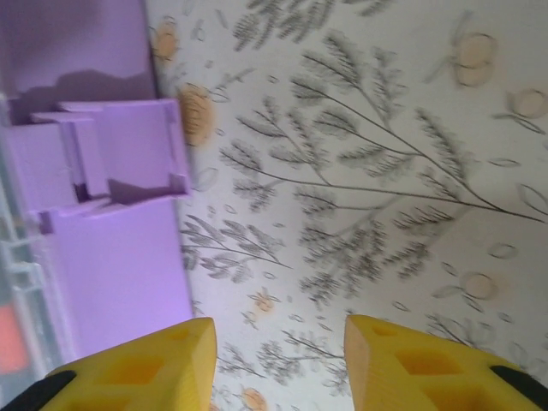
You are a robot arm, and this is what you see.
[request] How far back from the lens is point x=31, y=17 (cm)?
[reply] approximately 11.8 cm
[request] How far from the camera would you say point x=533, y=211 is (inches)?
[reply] approximately 3.6 in
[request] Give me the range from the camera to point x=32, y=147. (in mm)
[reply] approximately 114 mm
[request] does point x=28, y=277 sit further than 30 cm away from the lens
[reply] no
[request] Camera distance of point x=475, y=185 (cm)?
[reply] approximately 9.8 cm
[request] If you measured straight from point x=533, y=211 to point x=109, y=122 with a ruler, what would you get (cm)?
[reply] approximately 15.5 cm
